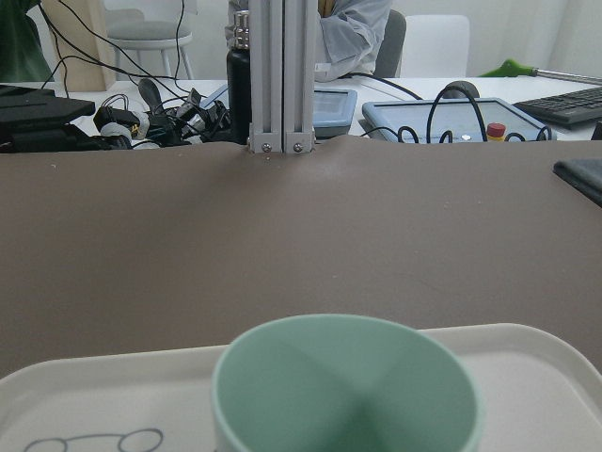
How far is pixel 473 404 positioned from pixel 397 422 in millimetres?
42

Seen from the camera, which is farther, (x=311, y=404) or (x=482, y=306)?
(x=482, y=306)

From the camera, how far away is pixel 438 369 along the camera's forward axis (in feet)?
0.479

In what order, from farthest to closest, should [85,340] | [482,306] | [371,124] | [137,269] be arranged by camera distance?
1. [371,124]
2. [137,269]
3. [482,306]
4. [85,340]

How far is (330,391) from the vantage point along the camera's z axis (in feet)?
0.562

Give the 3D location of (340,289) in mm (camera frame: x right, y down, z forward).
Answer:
(26, 40, 290)

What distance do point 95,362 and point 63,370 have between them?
1.5 centimetres

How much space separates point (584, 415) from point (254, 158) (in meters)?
0.349

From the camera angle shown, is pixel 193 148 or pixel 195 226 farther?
pixel 193 148

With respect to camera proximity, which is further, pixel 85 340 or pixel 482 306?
pixel 482 306

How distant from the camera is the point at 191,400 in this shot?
8.51 inches

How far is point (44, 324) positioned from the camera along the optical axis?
0.843 ft

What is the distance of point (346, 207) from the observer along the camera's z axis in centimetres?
38.0

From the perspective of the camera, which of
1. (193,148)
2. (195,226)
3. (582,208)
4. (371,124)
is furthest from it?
(371,124)

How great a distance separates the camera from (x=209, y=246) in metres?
0.327

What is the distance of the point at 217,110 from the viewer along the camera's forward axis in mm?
719

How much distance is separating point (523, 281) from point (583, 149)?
0.972ft

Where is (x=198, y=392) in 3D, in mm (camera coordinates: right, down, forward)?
(-52, 82, 221)

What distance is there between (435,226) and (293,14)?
0.232m

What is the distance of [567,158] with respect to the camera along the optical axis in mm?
449

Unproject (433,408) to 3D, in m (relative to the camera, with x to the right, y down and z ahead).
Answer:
(0.044, 0.060, 0.146)

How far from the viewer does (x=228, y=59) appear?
54.4cm

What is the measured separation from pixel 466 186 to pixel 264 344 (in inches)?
12.65
